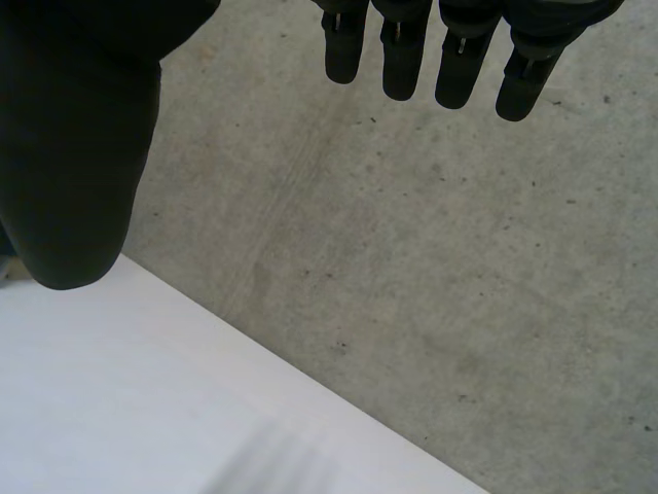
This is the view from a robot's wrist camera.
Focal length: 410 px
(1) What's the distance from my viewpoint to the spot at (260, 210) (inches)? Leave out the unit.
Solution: 27.7
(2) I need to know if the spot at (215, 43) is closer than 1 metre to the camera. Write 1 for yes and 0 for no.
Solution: 1
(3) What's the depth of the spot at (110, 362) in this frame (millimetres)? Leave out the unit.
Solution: 452
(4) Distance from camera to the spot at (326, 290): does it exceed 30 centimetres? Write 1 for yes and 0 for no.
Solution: 1
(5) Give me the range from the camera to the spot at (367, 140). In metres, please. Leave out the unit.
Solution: 0.659
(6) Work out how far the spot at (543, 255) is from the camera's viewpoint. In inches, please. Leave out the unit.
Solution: 23.5
